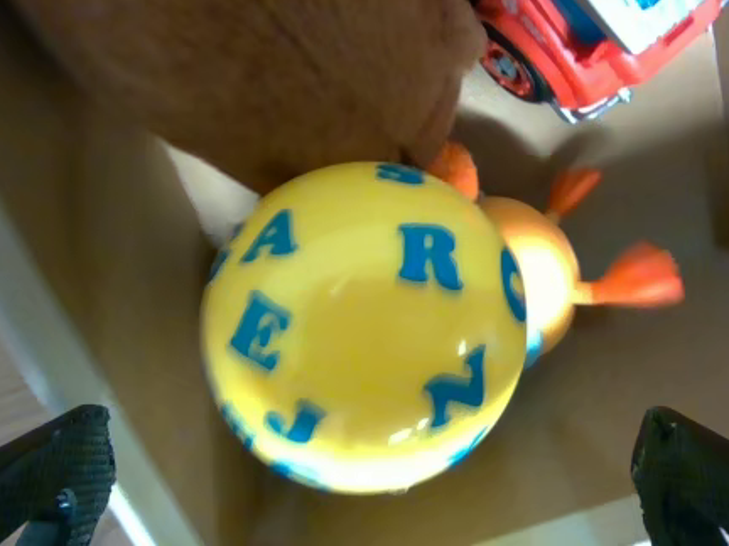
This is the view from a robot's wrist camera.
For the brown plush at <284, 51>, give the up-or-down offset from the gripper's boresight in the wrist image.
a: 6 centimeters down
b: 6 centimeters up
b
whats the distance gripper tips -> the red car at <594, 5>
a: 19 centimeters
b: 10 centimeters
b
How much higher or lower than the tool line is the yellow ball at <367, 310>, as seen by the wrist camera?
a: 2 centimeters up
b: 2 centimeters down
a
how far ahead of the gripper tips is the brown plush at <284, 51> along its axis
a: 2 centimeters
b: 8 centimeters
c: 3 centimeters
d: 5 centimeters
c
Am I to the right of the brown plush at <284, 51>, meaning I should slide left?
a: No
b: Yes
b
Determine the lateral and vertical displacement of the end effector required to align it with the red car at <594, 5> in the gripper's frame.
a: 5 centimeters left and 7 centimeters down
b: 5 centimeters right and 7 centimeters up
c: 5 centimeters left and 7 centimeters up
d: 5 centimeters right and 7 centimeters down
b
